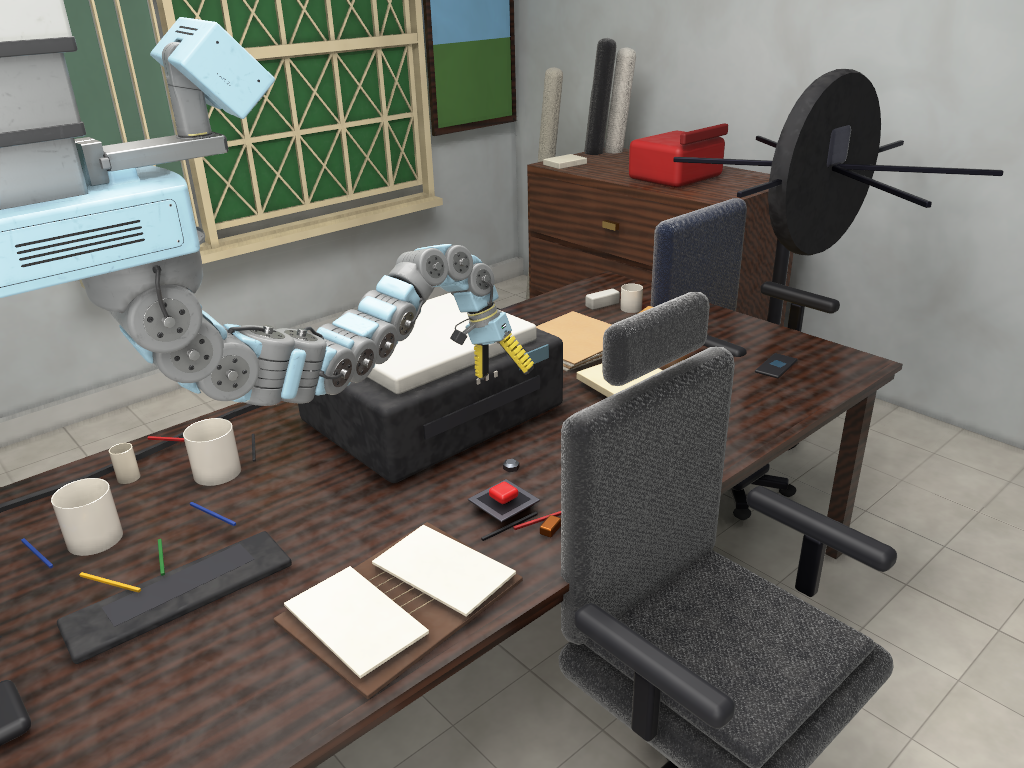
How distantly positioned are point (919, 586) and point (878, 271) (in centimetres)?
158.0

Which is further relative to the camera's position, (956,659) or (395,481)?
(956,659)

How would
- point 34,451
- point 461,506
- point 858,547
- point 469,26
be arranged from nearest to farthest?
point 858,547 → point 461,506 → point 34,451 → point 469,26

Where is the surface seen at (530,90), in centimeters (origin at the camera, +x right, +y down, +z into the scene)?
(11.4, -181.1, 507.2)

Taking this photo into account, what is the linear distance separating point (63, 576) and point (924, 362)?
3509 mm

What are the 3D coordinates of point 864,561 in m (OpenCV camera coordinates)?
(0.771, 0.388, 1.797)

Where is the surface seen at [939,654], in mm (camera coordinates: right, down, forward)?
(1317, 834, 2532)

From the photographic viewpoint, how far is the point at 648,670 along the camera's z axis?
1.512 meters

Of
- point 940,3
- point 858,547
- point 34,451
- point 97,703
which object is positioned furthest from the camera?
point 34,451

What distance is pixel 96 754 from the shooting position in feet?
4.558

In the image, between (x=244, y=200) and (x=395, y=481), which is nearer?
(x=395, y=481)

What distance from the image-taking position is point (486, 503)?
195.7cm

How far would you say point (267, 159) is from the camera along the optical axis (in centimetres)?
416.4

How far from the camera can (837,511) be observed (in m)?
2.869

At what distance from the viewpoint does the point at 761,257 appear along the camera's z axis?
3692mm

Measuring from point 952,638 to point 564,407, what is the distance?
4.738 ft

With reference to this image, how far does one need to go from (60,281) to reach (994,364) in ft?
11.949

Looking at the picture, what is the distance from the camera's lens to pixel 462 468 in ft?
7.037

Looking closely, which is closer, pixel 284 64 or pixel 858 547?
pixel 858 547

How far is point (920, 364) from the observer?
377.2 centimetres

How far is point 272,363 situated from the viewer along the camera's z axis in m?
1.272

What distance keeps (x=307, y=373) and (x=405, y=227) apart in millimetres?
3757

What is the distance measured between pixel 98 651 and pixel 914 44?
3.563m
